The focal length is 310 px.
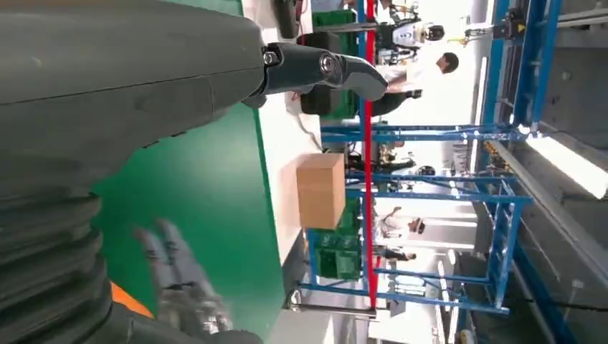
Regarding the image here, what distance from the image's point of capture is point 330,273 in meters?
3.03

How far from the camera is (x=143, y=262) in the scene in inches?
15.46

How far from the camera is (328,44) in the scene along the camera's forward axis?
3.079 ft

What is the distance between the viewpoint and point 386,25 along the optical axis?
352.2cm
